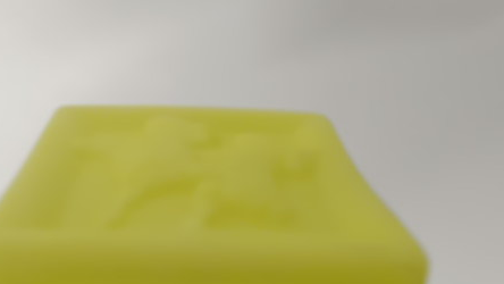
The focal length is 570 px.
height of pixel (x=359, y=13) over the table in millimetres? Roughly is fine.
0 mm
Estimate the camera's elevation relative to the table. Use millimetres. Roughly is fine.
220 mm
